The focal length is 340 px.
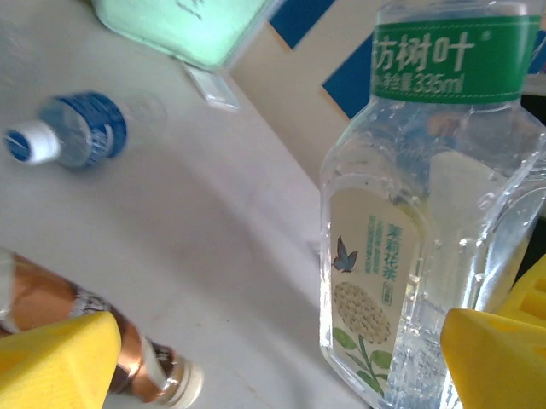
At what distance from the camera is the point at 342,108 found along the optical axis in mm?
733

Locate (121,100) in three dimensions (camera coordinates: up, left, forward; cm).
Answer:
(13.4, 19.7, 43.2)

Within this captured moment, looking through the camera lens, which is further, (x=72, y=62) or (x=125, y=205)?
(x=72, y=62)

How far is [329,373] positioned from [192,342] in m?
0.179

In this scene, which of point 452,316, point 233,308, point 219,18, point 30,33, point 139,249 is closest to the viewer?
point 452,316

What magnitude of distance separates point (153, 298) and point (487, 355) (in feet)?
0.881

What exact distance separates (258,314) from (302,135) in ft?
1.692

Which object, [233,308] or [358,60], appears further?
[358,60]

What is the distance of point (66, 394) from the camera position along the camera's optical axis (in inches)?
2.87

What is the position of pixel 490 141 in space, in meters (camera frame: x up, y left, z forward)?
(0.017, -0.057, 0.088)

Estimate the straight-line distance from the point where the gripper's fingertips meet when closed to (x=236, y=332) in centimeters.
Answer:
25.4

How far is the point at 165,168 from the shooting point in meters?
0.408

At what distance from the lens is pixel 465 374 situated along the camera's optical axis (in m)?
0.084

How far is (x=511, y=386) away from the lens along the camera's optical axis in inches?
2.67

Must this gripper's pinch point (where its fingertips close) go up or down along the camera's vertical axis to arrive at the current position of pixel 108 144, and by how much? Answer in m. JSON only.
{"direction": "up", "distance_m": 0.090}

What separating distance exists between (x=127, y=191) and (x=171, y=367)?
0.190 metres

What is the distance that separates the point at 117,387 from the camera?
0.674ft

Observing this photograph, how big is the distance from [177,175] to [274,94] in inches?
18.60

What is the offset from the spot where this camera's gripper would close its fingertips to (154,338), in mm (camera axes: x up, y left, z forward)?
(-74, 97, 175)

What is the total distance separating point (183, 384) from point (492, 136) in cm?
23.7

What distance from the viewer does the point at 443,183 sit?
8.6 centimetres

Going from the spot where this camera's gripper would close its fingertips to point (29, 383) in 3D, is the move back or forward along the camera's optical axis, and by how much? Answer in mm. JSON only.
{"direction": "back", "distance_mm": 31}

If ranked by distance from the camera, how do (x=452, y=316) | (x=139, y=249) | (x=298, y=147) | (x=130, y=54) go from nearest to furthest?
(x=452, y=316) → (x=139, y=249) → (x=130, y=54) → (x=298, y=147)

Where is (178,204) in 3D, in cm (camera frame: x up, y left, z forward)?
(0.0, 10.9, 38.6)

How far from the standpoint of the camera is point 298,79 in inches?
30.46

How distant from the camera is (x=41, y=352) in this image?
0.069 metres

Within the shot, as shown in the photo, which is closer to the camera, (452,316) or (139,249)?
(452,316)
